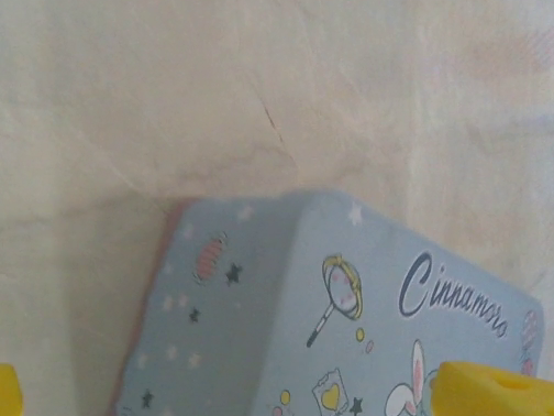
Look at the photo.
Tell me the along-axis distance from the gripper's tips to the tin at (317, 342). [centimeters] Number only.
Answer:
2.1
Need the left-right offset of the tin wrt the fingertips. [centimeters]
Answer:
2.4 to the right
